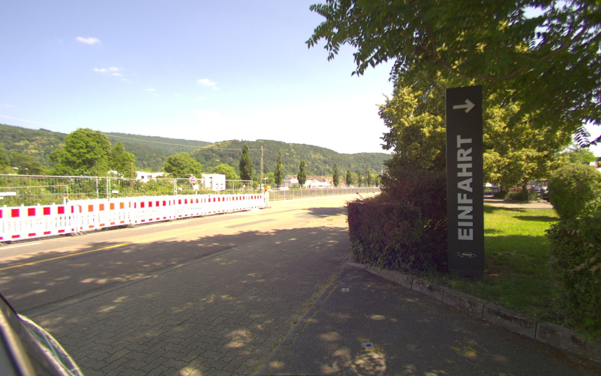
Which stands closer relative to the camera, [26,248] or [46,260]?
[46,260]

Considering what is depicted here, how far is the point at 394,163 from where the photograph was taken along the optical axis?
660 inches

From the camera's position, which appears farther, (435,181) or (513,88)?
(435,181)

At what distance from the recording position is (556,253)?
20.3 ft

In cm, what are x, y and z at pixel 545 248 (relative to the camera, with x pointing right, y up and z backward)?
(524, -126, -654)

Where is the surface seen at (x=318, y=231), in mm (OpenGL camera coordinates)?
(806, -1495, -10911)

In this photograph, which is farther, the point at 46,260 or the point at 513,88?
the point at 46,260

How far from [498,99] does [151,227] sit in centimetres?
1274

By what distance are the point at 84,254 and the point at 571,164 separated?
19.1 meters

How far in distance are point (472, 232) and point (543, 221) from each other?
8.83 metres

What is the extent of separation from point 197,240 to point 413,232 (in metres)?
7.02

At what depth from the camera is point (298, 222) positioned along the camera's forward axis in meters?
14.5

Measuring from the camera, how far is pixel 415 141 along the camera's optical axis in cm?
1660

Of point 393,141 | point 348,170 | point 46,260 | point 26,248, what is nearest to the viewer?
point 46,260

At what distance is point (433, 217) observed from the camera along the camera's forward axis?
5117 mm

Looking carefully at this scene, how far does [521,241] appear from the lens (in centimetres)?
743

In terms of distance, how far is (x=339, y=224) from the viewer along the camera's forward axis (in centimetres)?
1279

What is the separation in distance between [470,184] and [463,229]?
0.68m

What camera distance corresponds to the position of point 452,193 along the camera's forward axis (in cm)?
499

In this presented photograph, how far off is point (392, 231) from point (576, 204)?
11.1 metres

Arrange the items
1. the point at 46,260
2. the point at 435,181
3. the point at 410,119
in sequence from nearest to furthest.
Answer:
the point at 435,181 → the point at 46,260 → the point at 410,119

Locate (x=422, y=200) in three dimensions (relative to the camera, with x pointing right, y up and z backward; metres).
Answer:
(2.11, -0.22, -5.22)

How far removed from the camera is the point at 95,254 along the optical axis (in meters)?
7.50
